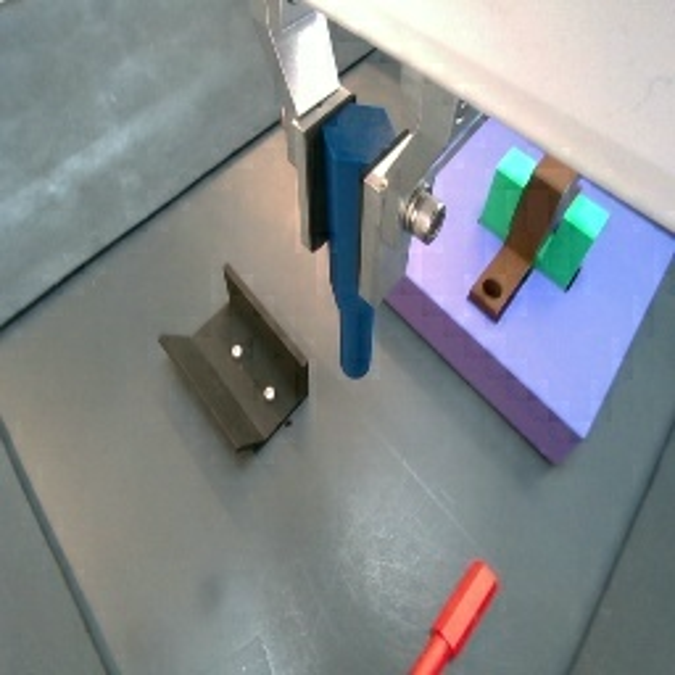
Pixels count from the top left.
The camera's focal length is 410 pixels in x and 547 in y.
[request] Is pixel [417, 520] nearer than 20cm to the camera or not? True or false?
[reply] false
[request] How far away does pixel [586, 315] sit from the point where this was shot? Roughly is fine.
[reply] 39cm
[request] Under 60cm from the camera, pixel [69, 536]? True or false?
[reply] true
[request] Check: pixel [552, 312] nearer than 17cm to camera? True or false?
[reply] false
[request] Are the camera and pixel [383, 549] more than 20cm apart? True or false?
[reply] true
